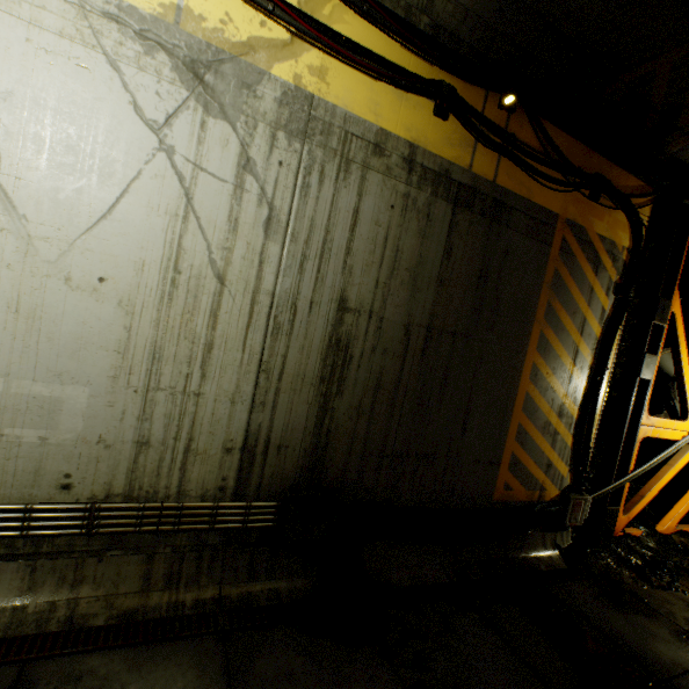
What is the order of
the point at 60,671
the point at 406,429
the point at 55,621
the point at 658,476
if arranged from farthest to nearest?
the point at 658,476 > the point at 406,429 > the point at 55,621 > the point at 60,671

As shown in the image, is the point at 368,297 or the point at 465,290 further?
the point at 465,290

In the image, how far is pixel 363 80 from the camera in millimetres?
4105

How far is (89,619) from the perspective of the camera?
10.9 ft

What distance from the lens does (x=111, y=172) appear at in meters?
3.28

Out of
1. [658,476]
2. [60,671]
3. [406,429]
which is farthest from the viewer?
[658,476]

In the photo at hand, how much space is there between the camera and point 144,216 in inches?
135

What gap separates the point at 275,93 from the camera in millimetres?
3755

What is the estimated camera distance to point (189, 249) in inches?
142

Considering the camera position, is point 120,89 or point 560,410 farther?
point 560,410

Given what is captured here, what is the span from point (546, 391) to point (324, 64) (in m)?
5.39

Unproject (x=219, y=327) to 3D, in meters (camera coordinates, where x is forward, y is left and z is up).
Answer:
(3.79, 1.27, 0.17)

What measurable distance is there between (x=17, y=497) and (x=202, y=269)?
2598 mm

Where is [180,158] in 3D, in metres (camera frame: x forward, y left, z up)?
(3.48, 1.53, 1.73)

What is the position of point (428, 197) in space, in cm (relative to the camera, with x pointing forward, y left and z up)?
(460, -104, 180)

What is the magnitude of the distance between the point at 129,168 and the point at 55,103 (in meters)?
0.67

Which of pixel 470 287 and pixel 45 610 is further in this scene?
pixel 470 287

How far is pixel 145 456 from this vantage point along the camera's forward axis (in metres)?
3.65

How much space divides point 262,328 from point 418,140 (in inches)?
114

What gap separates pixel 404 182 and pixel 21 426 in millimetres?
4565

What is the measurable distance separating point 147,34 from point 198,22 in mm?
471

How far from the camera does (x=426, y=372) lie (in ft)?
16.1

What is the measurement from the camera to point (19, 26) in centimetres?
294
